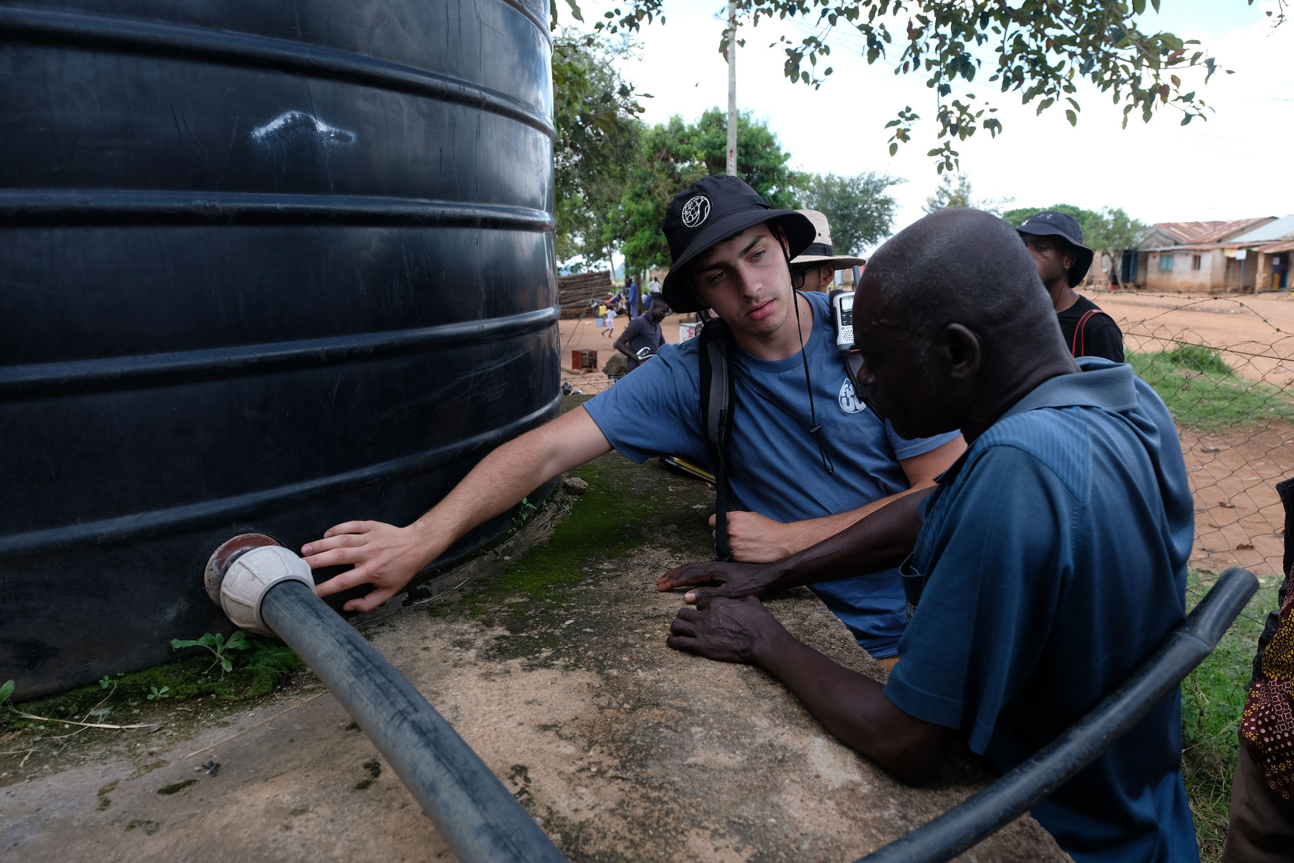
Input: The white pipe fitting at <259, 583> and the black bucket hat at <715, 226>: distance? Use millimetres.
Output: 946 mm
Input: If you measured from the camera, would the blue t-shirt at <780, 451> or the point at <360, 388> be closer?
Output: The point at <360, 388>
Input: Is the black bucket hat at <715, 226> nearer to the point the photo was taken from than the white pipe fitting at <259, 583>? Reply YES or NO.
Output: NO
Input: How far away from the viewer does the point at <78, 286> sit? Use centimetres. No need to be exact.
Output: 124 cm
